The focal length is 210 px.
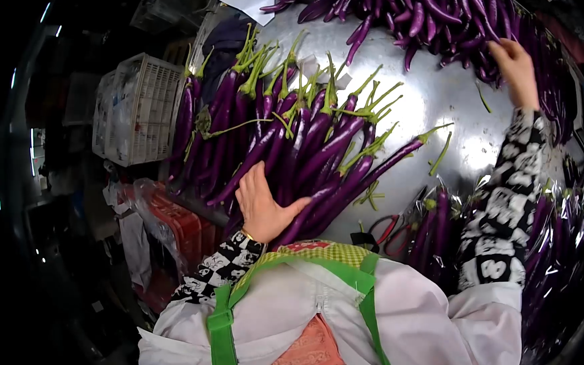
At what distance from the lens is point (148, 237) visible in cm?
81.5

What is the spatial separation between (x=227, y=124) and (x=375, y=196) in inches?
14.59

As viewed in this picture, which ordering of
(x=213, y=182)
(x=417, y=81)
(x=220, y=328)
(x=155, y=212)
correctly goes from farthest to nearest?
(x=155, y=212), (x=213, y=182), (x=417, y=81), (x=220, y=328)

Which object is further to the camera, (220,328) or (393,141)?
(393,141)

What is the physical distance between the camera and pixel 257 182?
15.14 inches

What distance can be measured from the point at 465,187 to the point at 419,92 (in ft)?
0.916

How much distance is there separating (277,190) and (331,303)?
252 mm

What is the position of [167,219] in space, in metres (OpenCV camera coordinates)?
(-0.403, 0.121, 0.567)

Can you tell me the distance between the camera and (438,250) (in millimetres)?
335

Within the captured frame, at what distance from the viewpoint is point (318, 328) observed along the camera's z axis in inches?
6.60

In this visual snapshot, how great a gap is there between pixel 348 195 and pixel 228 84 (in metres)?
0.361

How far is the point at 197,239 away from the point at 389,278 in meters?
0.650

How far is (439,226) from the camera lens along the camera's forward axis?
0.336m

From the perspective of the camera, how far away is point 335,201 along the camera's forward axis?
41.2cm

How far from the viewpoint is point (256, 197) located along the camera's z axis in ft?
1.234

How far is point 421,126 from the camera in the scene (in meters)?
0.395

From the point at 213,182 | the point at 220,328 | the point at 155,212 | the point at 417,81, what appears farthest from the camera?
the point at 155,212

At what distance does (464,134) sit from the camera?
0.363 meters

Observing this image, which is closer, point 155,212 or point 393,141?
point 393,141

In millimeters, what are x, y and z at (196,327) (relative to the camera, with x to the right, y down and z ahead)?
(-103, 149, 157)

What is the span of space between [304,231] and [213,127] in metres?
0.319

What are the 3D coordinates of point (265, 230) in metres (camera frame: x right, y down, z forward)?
(-0.049, 0.087, 0.368)
